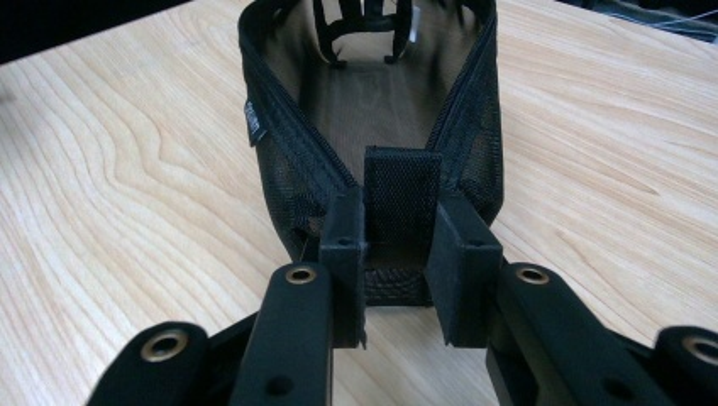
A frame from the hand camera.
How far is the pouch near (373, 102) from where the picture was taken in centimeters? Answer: 23.8 cm or so.
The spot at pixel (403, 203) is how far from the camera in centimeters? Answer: About 8.9 cm from the camera.
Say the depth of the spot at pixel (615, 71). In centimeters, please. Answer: Estimated at 26.0 cm.
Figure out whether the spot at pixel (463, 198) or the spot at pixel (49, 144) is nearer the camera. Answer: It looks like the spot at pixel (463, 198) is nearer.
